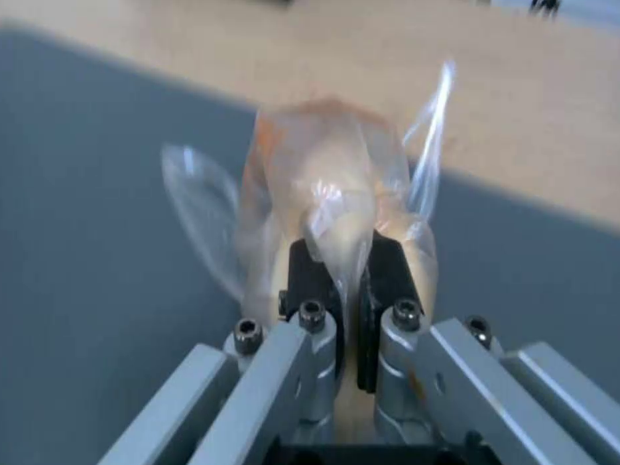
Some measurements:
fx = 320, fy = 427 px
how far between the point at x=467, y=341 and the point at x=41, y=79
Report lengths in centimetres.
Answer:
31.7 centimetres
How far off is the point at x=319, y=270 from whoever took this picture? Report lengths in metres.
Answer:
0.111 metres
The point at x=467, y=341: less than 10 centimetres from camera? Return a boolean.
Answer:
True
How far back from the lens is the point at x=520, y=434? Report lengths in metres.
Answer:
0.056 metres
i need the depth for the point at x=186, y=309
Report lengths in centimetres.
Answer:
16.0 centimetres
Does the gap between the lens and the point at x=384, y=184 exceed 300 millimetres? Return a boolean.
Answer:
False
